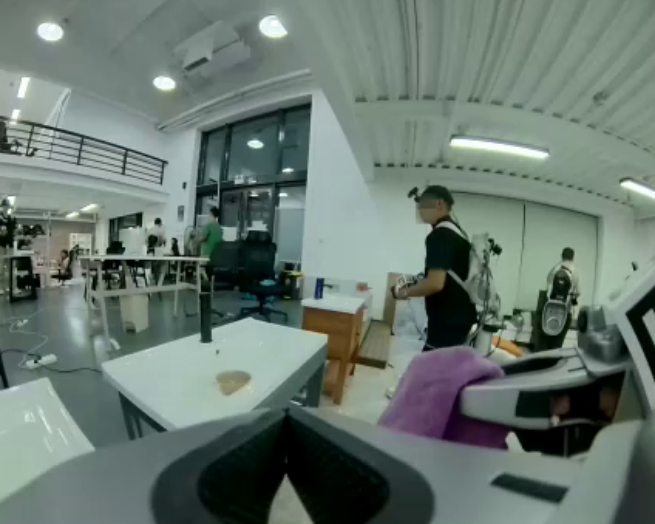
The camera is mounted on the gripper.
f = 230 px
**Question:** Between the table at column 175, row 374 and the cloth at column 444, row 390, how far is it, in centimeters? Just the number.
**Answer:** 57.8

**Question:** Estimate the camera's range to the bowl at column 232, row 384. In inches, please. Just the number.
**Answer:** 18.9

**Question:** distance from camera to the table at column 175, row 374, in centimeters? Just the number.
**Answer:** 45.1

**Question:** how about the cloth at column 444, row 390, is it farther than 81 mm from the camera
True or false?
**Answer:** True.

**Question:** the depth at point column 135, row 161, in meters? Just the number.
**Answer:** 4.416

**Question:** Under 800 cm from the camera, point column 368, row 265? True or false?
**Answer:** True.

